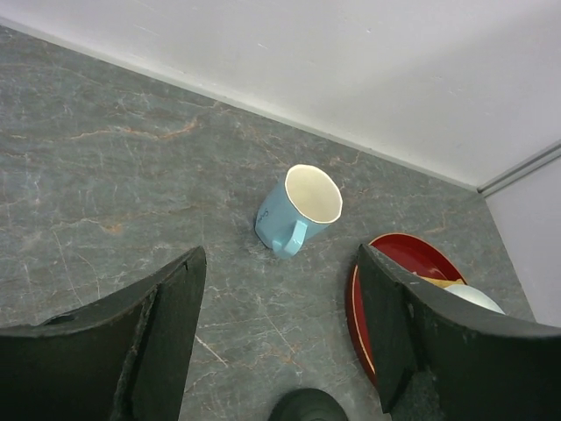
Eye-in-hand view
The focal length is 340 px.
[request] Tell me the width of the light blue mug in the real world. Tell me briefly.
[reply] About 7.6 centimeters.
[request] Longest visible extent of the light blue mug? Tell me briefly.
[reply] Probably 12.3 centimeters.
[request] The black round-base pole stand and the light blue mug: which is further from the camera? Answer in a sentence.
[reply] That's the light blue mug.
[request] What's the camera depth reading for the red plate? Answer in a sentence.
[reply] I'd say 63.0 centimeters.
